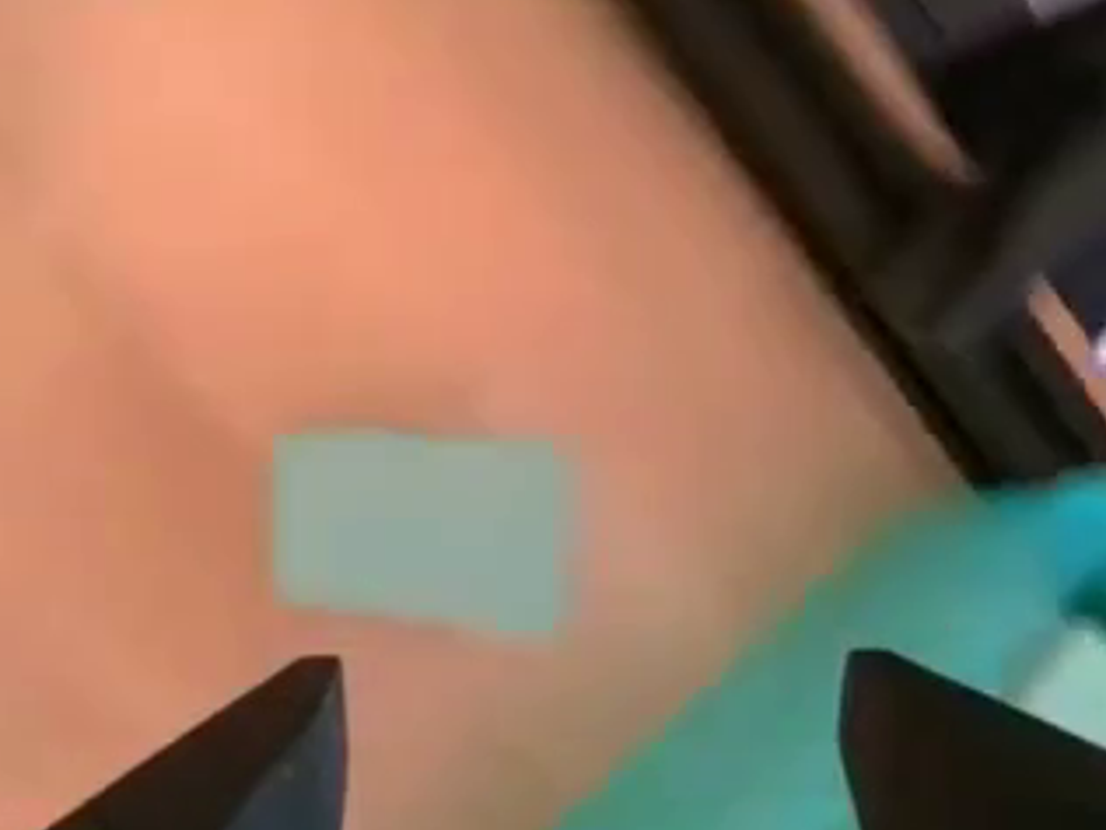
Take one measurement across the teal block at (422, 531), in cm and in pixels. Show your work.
True size ≈ 3.1 cm
Edge pixels: (418, 616), (428, 438)
Size in pixels = √((428 - 418)² + (616 - 438)²) = 178 px
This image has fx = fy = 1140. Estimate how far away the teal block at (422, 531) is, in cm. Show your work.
Distance = focal length · true size / size in pixels = 1140 · 3.1 / 178 = 19.9 cm
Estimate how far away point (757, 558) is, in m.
0.214
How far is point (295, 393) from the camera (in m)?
0.195
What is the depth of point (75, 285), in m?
0.186
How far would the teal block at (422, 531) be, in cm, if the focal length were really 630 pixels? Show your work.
Distance = focal length · true size / size in pixels = 630 · 3.1 / 178 = 11.0 cm
